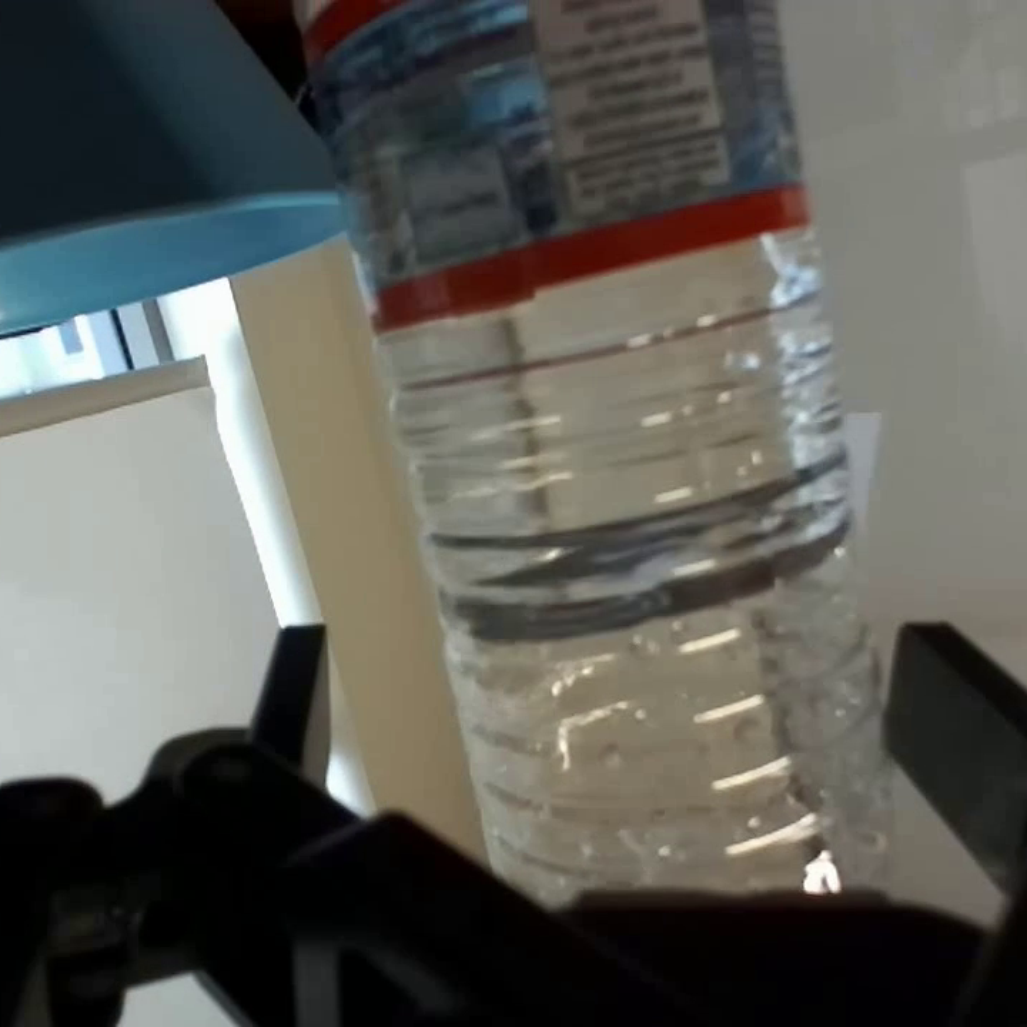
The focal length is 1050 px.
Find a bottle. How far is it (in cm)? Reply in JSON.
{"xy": [561, 140], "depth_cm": 11.7}
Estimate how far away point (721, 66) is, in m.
0.116
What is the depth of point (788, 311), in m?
0.125
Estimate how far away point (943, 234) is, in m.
1.020
